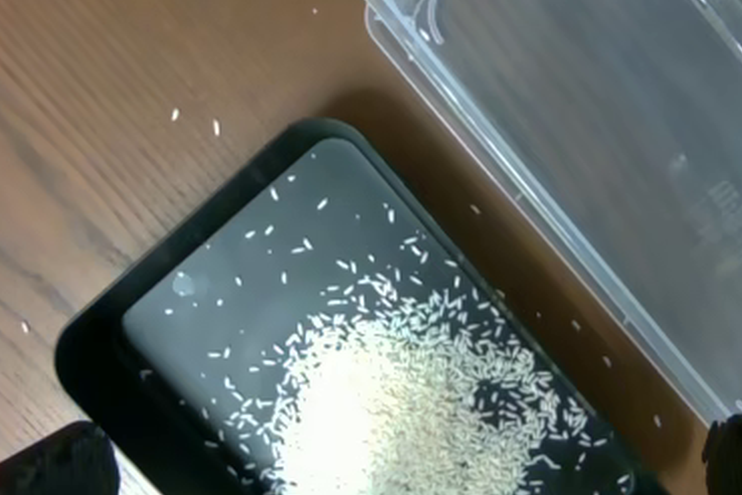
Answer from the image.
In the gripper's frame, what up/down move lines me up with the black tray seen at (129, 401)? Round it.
16 cm down
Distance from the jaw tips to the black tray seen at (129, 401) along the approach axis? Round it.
about 19 cm
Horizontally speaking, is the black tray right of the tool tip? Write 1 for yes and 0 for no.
0
